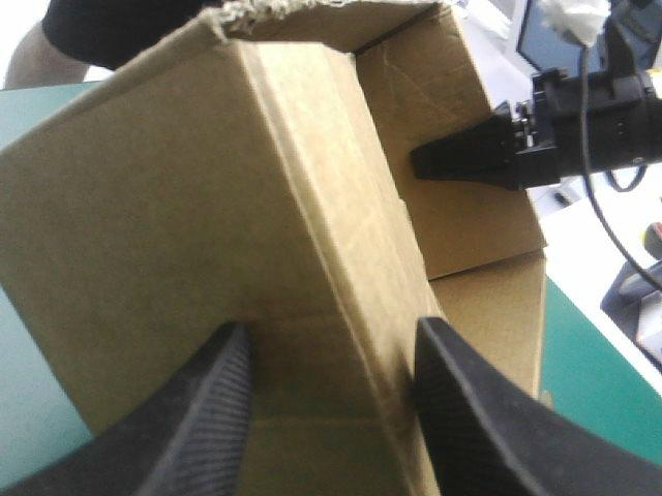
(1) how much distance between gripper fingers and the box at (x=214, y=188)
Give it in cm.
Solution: around 4.8 cm
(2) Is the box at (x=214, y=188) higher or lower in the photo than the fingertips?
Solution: higher
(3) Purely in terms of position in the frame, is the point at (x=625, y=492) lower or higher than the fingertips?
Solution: lower
